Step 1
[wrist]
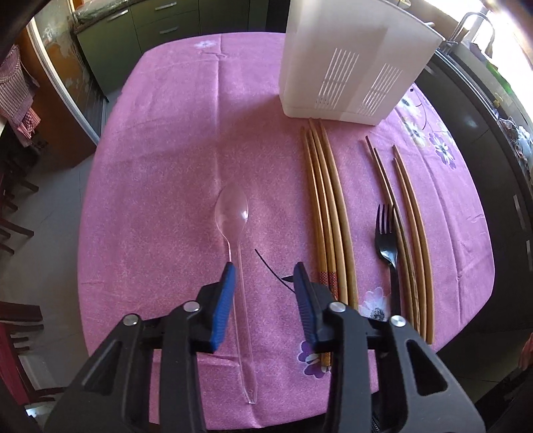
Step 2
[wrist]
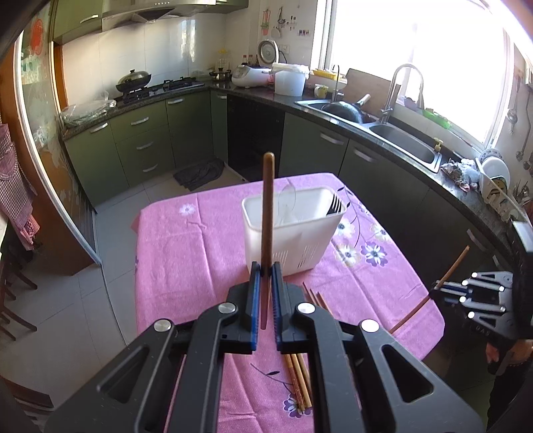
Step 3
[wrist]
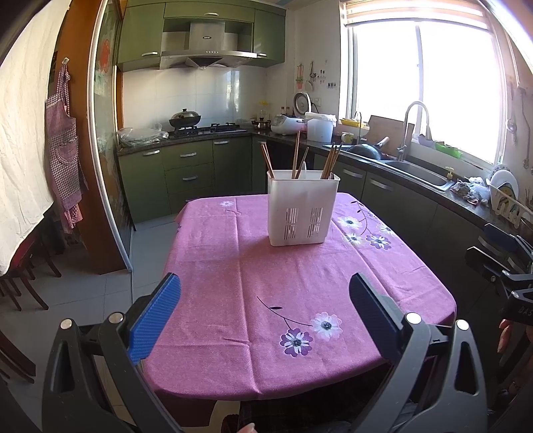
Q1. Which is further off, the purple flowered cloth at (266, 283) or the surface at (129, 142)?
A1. the surface at (129, 142)

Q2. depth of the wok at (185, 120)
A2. about 164.4 cm

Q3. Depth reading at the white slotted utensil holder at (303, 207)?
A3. about 40.9 cm

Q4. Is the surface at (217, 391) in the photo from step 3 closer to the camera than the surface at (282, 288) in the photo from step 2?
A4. no

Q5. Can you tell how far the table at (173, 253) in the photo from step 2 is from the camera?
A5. about 39.2 cm

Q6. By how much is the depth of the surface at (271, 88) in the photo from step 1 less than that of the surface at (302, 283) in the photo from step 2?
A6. 14.2 cm

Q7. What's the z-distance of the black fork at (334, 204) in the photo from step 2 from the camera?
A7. about 29.8 cm

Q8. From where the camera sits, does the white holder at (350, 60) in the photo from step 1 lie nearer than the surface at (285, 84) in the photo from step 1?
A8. yes

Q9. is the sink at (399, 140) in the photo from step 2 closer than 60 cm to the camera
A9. no

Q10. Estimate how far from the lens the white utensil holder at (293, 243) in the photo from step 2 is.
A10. about 28.9 cm

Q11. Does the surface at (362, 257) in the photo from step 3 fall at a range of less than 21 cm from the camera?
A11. no

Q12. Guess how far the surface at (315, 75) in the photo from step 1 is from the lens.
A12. about 14.7 cm

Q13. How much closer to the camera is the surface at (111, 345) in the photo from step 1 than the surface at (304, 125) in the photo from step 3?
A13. 153.4 cm

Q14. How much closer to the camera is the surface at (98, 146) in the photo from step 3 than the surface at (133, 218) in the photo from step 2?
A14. 45.7 cm

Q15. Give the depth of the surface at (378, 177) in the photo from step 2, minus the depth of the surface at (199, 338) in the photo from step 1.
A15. 69.1 cm

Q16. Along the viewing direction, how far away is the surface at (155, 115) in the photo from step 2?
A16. about 127.9 cm

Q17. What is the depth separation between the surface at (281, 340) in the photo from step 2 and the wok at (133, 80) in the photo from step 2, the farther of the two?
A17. about 100.1 cm

